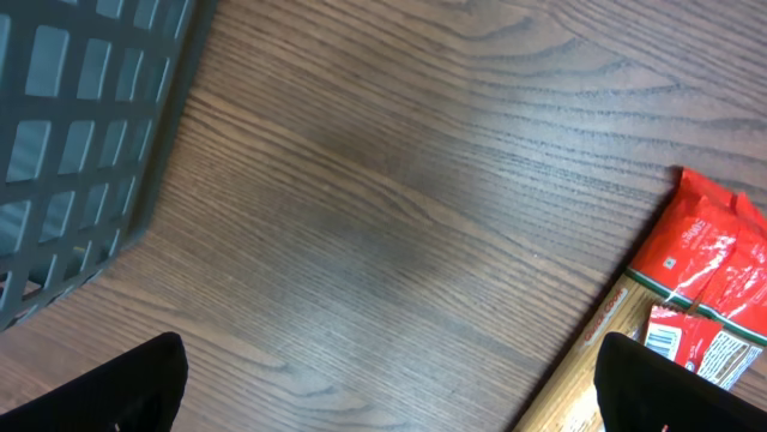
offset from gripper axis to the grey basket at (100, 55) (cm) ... left by 12.3, then up by 6.2
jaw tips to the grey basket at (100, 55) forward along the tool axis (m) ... 0.109
